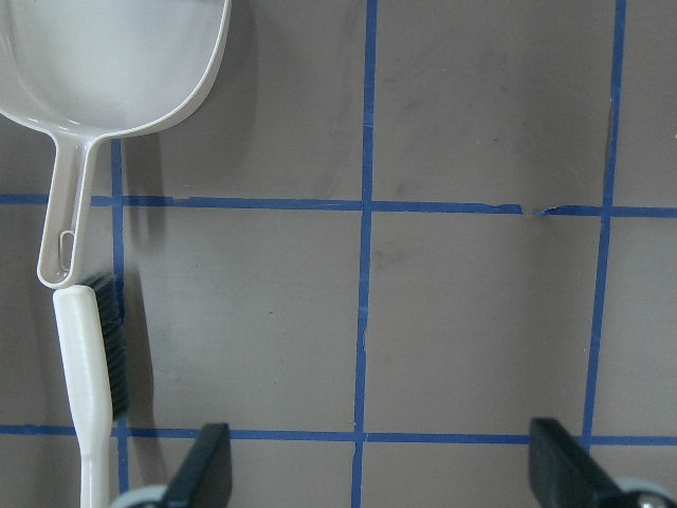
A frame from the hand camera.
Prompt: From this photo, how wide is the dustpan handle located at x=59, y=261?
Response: 3.3 cm.

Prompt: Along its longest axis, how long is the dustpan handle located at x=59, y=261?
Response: 13.3 cm.

